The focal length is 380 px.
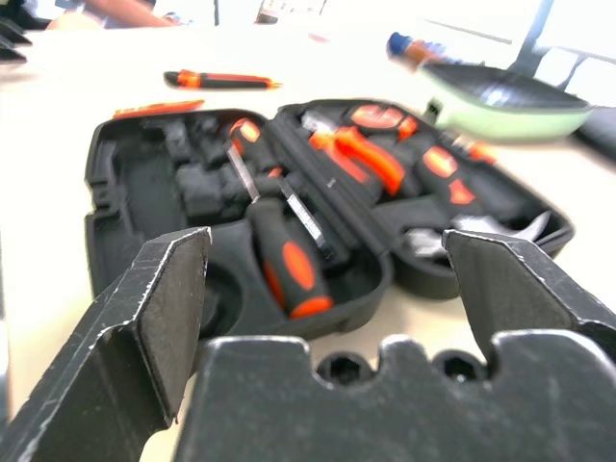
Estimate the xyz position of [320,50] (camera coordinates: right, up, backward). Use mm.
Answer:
(28, 311, -669)

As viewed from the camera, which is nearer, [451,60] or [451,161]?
[451,161]

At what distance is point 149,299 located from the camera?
0.204 feet

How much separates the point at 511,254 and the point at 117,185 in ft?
0.761

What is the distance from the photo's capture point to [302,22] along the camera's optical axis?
32.31 inches

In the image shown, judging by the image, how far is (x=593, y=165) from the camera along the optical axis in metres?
0.403

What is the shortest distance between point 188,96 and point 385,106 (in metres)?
0.221

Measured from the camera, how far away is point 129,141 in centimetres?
30.4

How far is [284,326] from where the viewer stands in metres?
0.163

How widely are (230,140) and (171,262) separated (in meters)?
0.259

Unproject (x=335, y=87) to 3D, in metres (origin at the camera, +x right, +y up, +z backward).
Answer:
(0.042, 0.188, -0.510)

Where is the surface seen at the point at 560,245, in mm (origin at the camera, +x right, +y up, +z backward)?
(156, -12, -230)

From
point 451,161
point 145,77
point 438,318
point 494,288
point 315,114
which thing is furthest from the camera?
point 145,77

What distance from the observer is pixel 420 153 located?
31.1 centimetres

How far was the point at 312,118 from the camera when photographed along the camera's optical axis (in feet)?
1.158

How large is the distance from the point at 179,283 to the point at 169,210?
18.3cm

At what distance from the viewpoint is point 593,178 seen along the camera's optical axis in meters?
0.375

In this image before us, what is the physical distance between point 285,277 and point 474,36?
87.3 cm

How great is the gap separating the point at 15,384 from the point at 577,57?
929 mm

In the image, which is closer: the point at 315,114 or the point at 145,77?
the point at 315,114

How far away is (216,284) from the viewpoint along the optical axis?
0.617 feet

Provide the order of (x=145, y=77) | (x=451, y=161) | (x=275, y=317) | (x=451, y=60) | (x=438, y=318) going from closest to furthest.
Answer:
(x=275, y=317), (x=438, y=318), (x=451, y=161), (x=145, y=77), (x=451, y=60)
